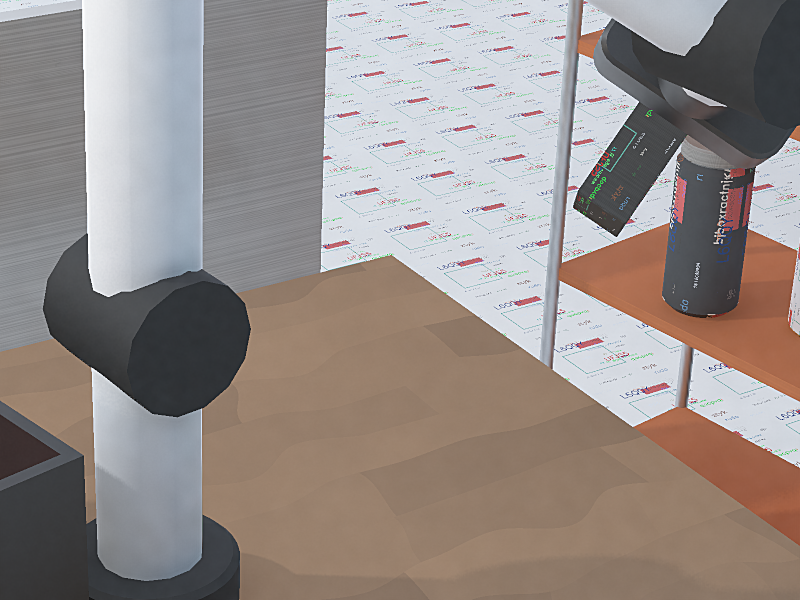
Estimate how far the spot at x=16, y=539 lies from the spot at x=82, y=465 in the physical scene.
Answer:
That's roughly 5 centimetres.
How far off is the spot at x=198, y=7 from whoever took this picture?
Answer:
The depth is 106 centimetres.
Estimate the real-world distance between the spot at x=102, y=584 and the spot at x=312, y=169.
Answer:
About 64 centimetres.
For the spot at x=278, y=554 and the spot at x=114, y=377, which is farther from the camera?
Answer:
The spot at x=278, y=554 is the more distant one.
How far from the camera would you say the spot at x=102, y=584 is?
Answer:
Maybe 118 centimetres.
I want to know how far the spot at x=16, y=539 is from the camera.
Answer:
Its depth is about 104 centimetres.
